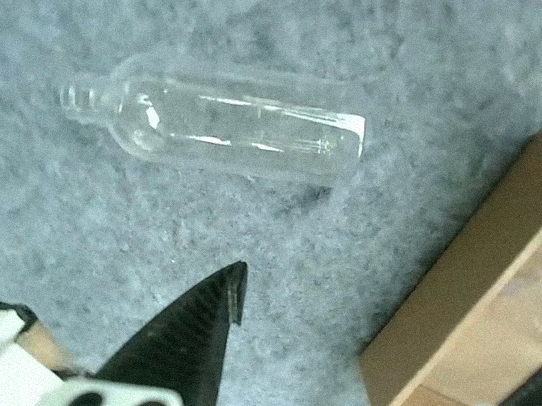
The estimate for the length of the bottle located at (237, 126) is 13.7cm.
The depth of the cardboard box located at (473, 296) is 16.8cm.
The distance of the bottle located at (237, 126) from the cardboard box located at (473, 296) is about 12.9cm.
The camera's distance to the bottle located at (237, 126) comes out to 17.4cm.
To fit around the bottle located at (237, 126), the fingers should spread 4.6cm.
